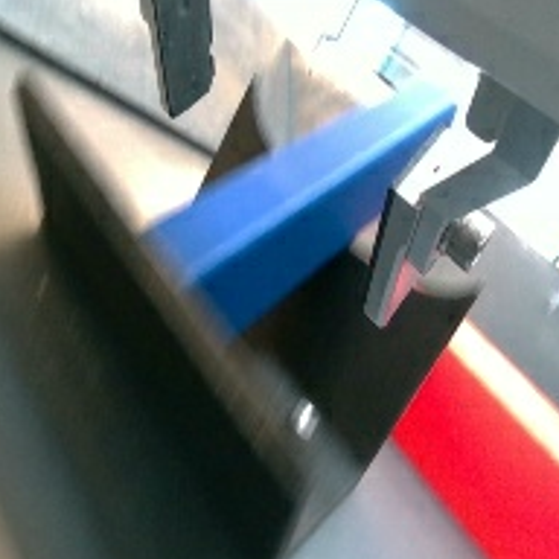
Query: Next: depth of the spot at pixel (379, 39) minus depth of the spot at pixel (208, 342). Answer in cm.
Result: The offset in depth of the spot at pixel (379, 39) relative to the spot at pixel (208, 342) is 190.7 centimetres.
Query: Next: depth of the spot at pixel (7, 16) minus depth of the spot at pixel (324, 196). Answer in cm.
Result: The offset in depth of the spot at pixel (7, 16) relative to the spot at pixel (324, 196) is 12.9 centimetres.
Query: Next: depth of the spot at pixel (286, 222) minus depth of the spot at pixel (158, 356). Answer in cm.
Result: The offset in depth of the spot at pixel (286, 222) relative to the spot at pixel (158, 356) is 2.3 centimetres.
Query: i need the depth for the spot at pixel (138, 537)
Answer in cm.
Result: The camera is separated from the spot at pixel (138, 537) by 9.9 centimetres.
